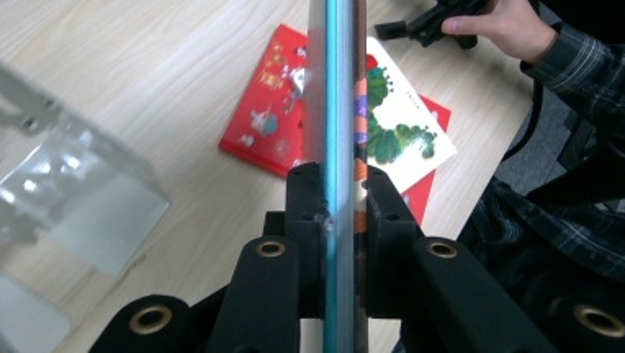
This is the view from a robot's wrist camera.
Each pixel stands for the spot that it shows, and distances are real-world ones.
Measure the straight-line distance from point column 467, row 20 to point column 575, row 125. Round it.
~52 in
Give the range difference of point column 467, row 20 relative to point column 36, row 198. Round it.
~3 in
Could you estimate how far point column 61, row 174 is from the camera? Round it.
~13 in
From the camera, how far is point column 282, row 239? Round it.
~3 in
Point column 457, row 223 or point column 575, row 125: which one is farther away from the camera?
Point column 575, row 125
What is the depth value of point column 53, row 193? Round it.
~13 in
